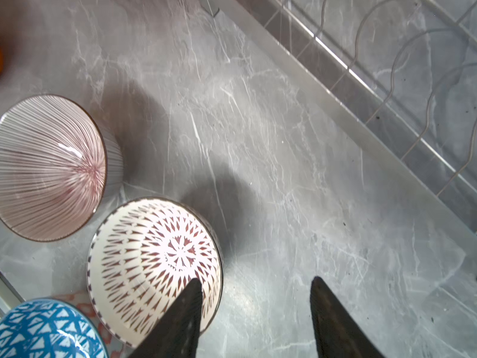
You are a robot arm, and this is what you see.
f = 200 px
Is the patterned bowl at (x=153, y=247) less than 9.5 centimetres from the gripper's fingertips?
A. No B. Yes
A
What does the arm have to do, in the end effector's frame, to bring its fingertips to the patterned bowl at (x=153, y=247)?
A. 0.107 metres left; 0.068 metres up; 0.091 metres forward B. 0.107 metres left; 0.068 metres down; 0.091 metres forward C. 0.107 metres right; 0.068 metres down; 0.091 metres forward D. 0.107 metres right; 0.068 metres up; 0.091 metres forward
B
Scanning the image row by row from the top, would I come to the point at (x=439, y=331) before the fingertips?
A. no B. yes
A
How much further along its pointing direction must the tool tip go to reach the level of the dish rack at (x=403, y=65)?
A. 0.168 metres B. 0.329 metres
A
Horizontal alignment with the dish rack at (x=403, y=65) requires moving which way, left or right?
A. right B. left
A
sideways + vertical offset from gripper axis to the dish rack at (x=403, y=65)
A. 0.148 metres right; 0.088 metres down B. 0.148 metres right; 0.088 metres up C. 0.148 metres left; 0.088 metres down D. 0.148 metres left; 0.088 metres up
B
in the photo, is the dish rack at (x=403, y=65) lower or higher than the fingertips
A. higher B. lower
A
